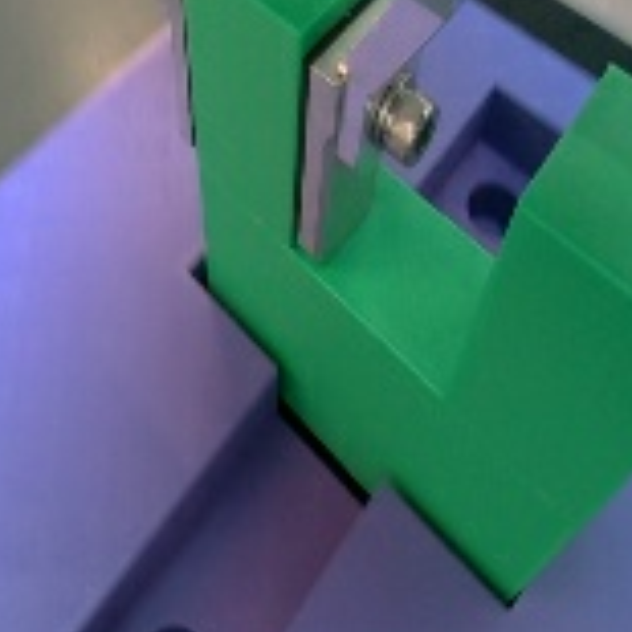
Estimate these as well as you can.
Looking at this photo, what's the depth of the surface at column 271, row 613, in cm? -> 16.4
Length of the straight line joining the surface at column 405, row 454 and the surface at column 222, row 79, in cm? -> 7.8
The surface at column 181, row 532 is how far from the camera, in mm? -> 163
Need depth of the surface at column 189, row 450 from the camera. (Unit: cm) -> 15.9
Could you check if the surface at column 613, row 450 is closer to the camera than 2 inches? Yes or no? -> No
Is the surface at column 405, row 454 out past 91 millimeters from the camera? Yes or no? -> Yes
